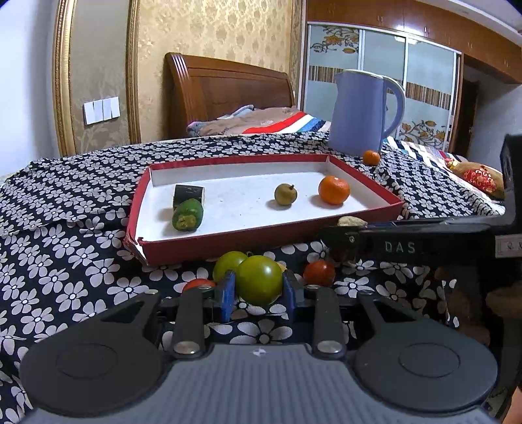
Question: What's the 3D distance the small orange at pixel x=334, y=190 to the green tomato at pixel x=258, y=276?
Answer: about 21.5 centimetres

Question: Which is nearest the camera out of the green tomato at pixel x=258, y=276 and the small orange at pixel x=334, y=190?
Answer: the green tomato

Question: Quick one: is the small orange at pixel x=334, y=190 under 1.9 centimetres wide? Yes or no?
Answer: no

